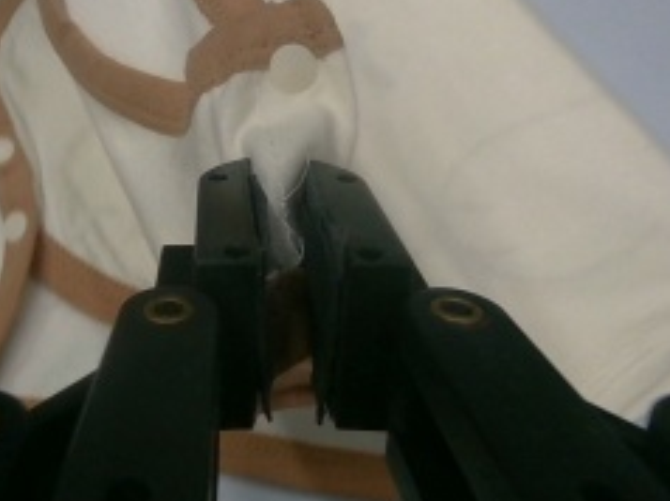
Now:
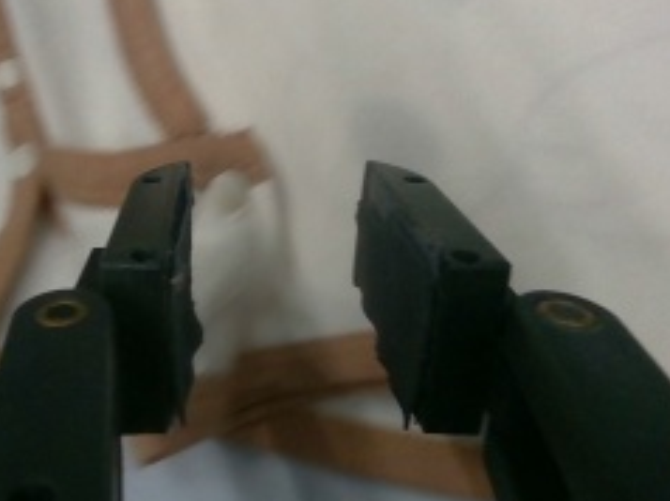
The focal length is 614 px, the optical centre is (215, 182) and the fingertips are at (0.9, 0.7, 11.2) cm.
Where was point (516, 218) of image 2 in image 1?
[443, 263]
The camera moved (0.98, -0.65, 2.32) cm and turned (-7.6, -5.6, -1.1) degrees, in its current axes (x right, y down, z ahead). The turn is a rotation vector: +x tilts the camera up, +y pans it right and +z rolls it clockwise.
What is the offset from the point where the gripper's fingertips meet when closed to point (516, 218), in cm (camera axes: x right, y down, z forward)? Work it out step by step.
Match in image 1: (443, 263)
Lens distortion: small
Without the rotation = (443, 263) rotated by (7.6, 5.6, 1.1) degrees = (511, 188)
Parallax in y = 188 - 218 = -30 px
Pixels from centre = 188 - 182 = 6 px
Depth = (focal length * move down - pixels from centre * move ahead) / parallax = (614 * (-0.65) - 6 * 2.32) / (-30) = (-399.1 - 13.92) / (-30) = -413.02 / (-30) = 13.8 cm
Right of the camera = (x - centre x) * depth / focal length = (516 - 215) * 13.8 / 614 = 6.8 cm
Down from the camera = (y - centre y) * depth / focal length = (218 - 182) * 13.8 / 614 = 0.8 cm
From the fingertips = (right, down, depth) - fingertips = (6.8, 0.8, 13.8) - (0.9, 0.7, 11.2) = (5.9, 0.1, 2.6) cm
Between the fingers? no
